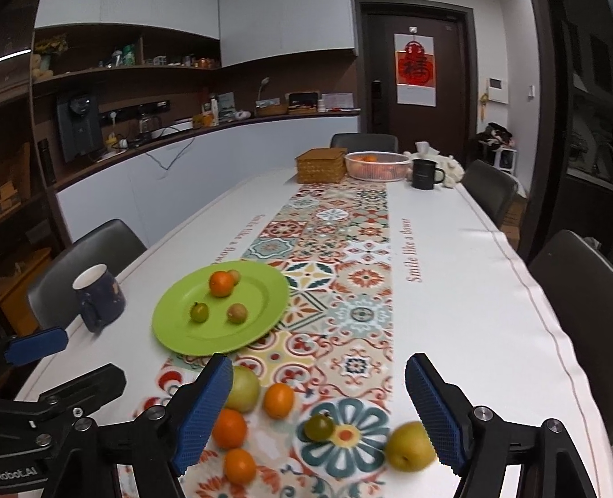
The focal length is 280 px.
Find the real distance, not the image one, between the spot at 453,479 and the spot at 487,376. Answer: Straight line: 13.7 cm.
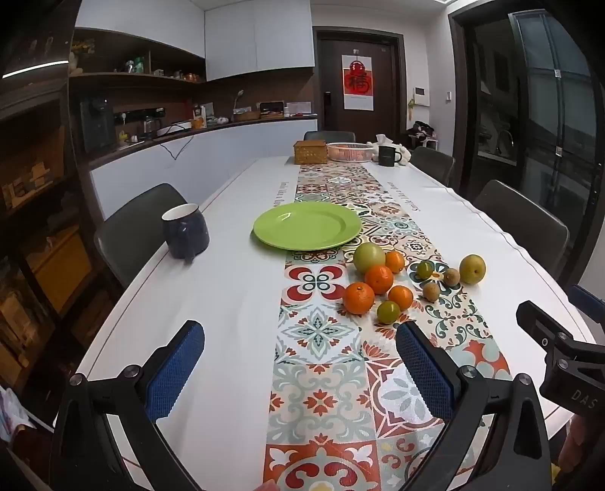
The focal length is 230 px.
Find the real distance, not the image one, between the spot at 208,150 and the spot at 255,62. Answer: Straight line: 94.0 cm.
